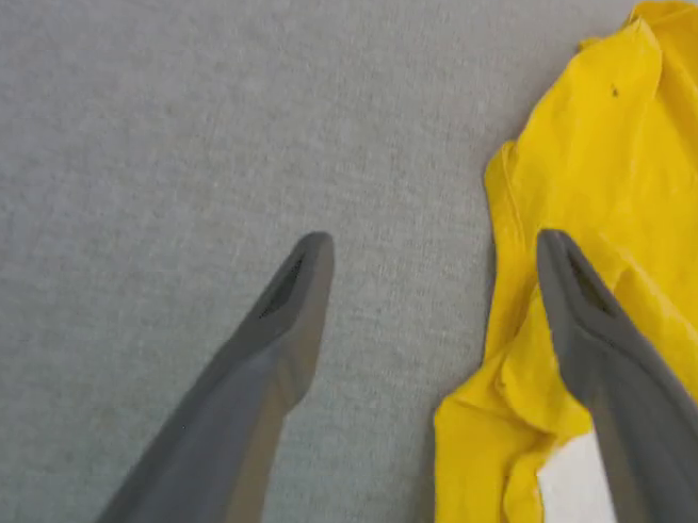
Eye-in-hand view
Please tell me the depth of point (650,129) as seen from the camera. No need to be exact.
It's 25 centimeters away.

how far point (596,358) from point (635,47)
No need to be exact.
Looks like 23 centimeters.

Distance from camera to point (597,26): does it exceed 48 centimeters?
no

Give the 3D distance separating point (95,360) and point (597,26). No need to be exact.
Roughly 30 centimeters.

What is the distance between the camera and point (136,282)? No need to be exact.
Close to 16 centimeters.

Say the depth of point (95,360). No need to be exact.
Around 15 centimeters.

